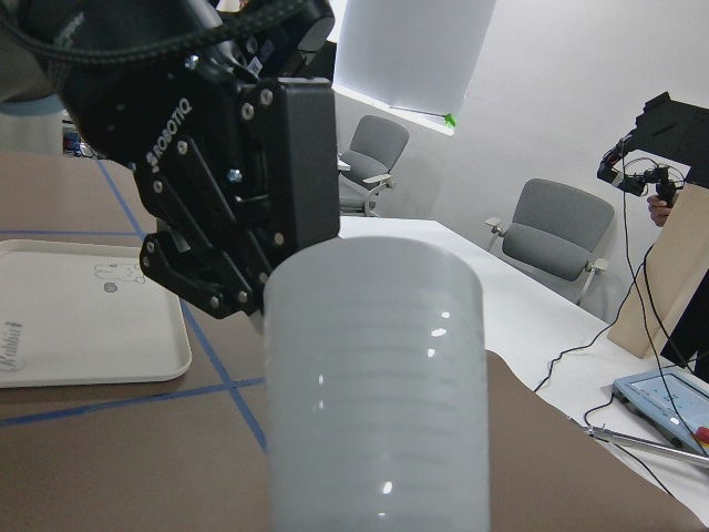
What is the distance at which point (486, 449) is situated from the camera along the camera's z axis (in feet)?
0.492

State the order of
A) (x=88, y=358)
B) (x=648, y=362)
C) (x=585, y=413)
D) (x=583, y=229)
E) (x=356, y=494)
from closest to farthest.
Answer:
(x=356, y=494)
(x=88, y=358)
(x=585, y=413)
(x=648, y=362)
(x=583, y=229)

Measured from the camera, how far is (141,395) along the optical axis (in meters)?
0.512

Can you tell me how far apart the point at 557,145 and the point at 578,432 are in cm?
232.0

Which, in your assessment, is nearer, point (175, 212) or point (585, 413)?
point (175, 212)

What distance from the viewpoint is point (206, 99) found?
23.5 centimetres

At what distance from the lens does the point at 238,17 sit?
239mm

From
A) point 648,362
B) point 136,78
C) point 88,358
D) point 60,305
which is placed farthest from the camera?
point 648,362

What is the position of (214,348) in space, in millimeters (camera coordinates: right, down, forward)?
(-169, 101, 612)

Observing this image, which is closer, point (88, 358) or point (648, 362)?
point (88, 358)

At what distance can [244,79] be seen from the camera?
242 mm

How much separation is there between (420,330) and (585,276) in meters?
2.642

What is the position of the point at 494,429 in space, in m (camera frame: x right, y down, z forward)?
(0.166, 0.197, 0.612)

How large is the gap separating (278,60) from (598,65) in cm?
266.7

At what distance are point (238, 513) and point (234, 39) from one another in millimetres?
359

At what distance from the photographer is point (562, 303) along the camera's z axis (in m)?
1.372

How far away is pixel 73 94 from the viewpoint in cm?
24.0

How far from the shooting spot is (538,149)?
276.1 cm

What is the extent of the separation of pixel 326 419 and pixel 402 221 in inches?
60.97

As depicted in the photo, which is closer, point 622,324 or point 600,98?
point 622,324

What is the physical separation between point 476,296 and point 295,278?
2.47 inches

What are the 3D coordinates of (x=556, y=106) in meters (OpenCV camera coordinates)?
(1.048, -0.822, 2.673)

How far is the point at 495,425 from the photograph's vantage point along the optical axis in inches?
24.38
